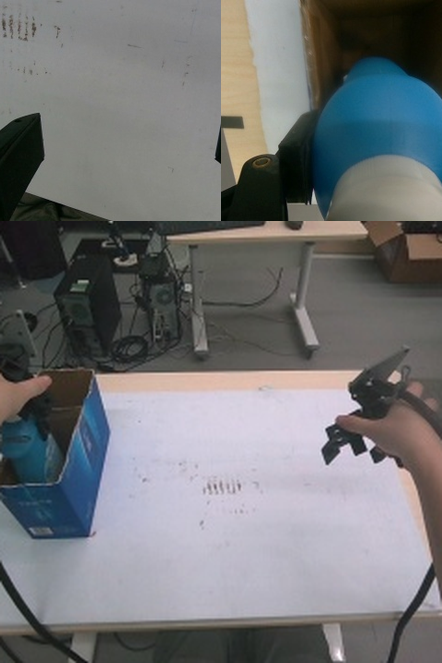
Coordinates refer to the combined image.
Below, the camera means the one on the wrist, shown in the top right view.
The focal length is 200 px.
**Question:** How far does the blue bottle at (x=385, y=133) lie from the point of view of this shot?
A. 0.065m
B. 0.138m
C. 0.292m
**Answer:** A

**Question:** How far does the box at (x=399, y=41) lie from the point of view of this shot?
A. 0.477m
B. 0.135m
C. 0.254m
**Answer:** C

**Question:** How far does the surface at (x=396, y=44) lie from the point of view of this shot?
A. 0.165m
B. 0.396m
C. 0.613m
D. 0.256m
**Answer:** D

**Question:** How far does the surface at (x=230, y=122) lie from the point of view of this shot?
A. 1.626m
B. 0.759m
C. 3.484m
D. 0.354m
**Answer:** D

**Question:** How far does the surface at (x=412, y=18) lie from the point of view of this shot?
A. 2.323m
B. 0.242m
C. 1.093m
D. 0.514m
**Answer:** B

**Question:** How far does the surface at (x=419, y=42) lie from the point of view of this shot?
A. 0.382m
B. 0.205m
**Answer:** B

